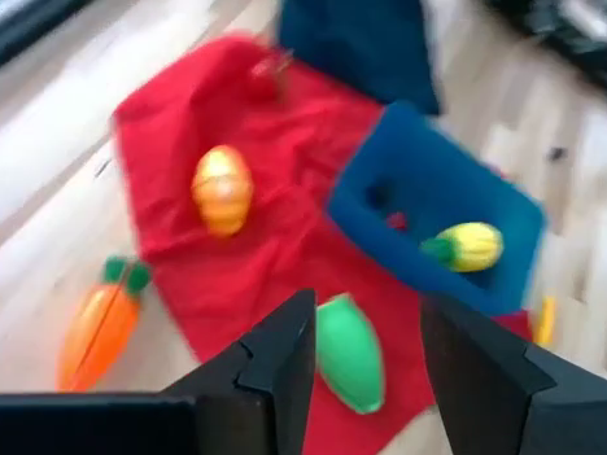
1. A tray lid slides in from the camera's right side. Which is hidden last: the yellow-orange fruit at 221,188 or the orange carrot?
the orange carrot
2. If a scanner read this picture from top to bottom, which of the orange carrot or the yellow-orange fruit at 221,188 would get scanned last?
the orange carrot
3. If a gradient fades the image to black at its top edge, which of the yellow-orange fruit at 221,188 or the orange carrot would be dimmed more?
the yellow-orange fruit
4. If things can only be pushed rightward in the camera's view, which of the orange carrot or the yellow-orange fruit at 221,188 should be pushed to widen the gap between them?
the yellow-orange fruit
